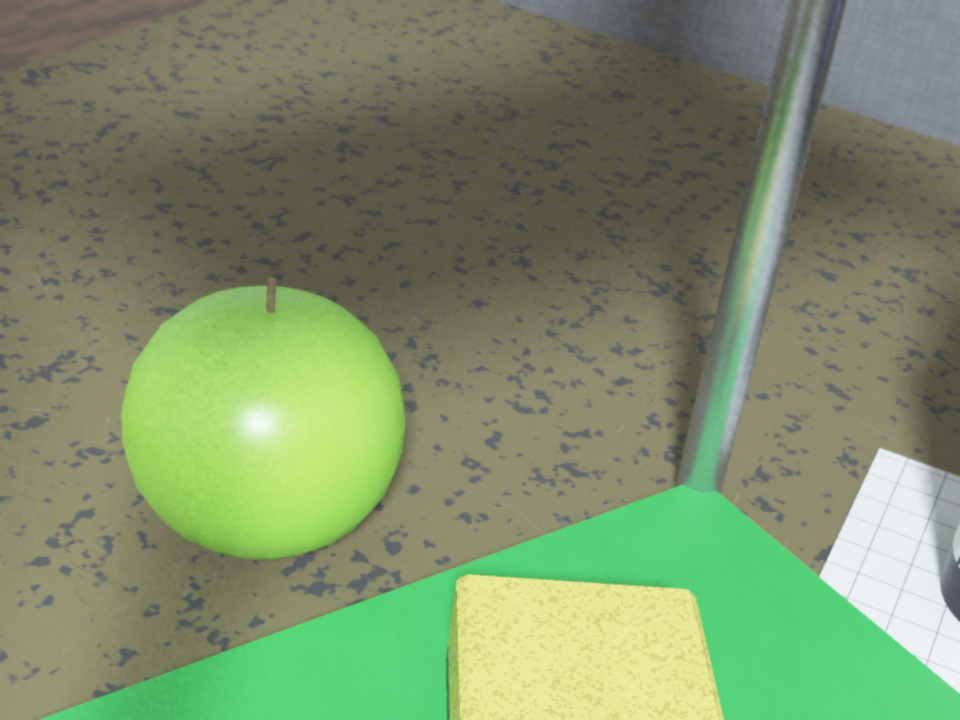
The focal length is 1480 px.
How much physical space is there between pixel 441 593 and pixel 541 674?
7.2 cm

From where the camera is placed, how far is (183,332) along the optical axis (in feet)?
1.356

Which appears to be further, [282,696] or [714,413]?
[714,413]

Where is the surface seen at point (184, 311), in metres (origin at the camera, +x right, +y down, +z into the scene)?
(-0.085, -0.014, 0.425)

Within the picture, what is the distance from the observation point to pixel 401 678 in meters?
0.397

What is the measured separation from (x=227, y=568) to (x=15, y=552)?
0.062m

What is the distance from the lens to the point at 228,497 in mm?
401

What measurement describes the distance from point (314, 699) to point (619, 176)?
37.7cm

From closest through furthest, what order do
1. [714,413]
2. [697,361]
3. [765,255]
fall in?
[765,255]
[714,413]
[697,361]

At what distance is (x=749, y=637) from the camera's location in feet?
1.401

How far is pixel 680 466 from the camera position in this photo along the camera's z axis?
48.7cm

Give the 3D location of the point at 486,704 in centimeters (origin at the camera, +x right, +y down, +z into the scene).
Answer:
(0.2, 8.2, 35.0)

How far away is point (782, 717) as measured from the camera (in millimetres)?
401

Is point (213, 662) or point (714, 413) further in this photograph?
point (714, 413)

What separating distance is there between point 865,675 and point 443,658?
4.74 inches

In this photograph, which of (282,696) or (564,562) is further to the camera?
(564,562)

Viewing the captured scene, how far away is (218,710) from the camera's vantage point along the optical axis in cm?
38.0

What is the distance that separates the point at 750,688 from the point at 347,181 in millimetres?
334

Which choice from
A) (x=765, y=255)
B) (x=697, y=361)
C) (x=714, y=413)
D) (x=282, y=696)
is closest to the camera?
(x=282, y=696)

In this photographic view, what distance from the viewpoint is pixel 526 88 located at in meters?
0.781

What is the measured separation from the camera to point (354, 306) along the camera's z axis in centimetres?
57.2

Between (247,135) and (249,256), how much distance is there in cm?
11.6

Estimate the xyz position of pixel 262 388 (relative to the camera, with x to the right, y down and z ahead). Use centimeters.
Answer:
(-5.9, 0.8, 39.8)
